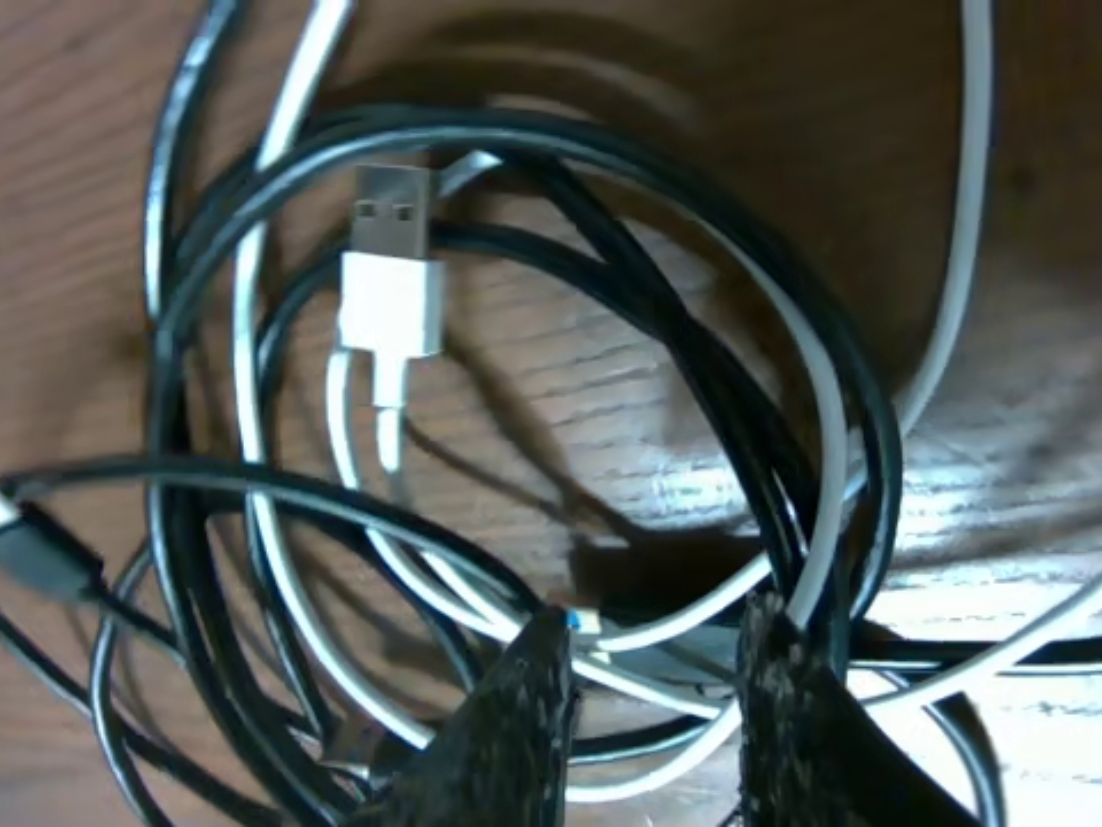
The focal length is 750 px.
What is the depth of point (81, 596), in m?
0.140
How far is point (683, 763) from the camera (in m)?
0.129
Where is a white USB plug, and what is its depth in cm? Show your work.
Location: (391, 286)
Opposite edges: (390, 166), (390, 407)
Apparent size = 407 − 166 = 241 px
Actual size ≈ 3.7 cm
Depth = focal length × actual size ÷ apparent size = 750 × 3.7 ÷ 241 = 11.5 cm
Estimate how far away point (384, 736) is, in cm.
14.9
